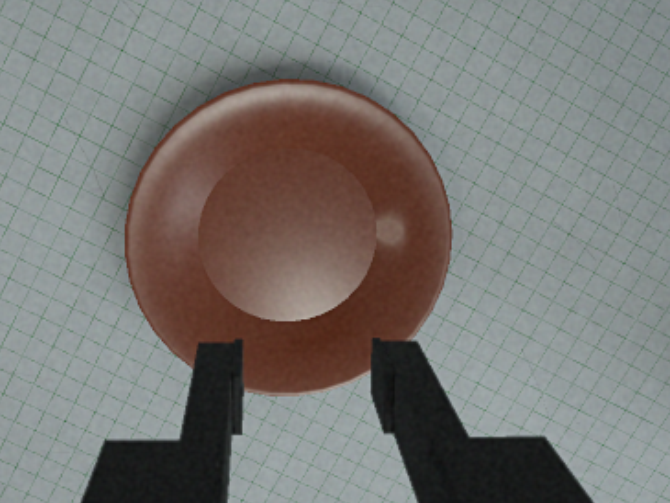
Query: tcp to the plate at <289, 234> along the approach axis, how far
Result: 23.0 cm
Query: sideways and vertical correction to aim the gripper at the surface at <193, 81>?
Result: 4.4 cm to the left, then 4.6 cm up
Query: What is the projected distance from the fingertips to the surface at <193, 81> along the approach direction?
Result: 23.2 cm
